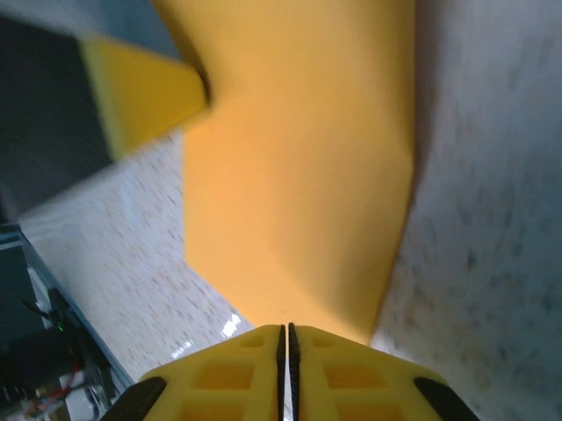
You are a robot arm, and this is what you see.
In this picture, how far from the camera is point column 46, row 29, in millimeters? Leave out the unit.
85
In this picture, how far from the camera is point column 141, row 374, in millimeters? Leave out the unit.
279
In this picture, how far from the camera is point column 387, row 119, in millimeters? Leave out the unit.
78
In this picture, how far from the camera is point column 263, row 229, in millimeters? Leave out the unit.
119
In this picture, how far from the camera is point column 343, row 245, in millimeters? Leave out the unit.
96
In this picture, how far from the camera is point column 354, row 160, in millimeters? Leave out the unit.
87
